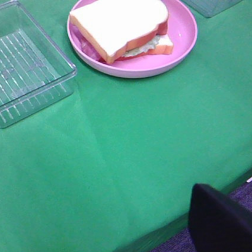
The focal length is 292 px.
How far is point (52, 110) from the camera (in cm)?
42.6
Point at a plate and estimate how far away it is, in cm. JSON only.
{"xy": [140, 65], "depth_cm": 46.6}
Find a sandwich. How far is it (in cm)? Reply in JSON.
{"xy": [122, 24], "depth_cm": 46.4}
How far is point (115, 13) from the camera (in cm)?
47.8
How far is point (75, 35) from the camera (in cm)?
48.9
